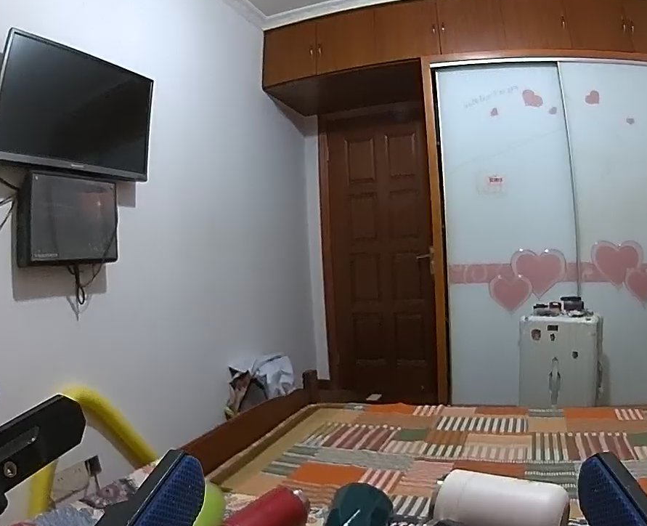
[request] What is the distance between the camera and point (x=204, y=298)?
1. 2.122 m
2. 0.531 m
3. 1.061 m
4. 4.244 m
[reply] 1
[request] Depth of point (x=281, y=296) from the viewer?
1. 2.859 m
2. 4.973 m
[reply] 1
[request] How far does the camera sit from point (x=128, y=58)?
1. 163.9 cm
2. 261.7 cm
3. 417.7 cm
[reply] 1
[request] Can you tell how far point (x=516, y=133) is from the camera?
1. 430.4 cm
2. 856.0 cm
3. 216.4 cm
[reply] 3
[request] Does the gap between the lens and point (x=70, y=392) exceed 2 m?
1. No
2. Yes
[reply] 1
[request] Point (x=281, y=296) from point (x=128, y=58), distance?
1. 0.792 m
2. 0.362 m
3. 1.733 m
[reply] 3
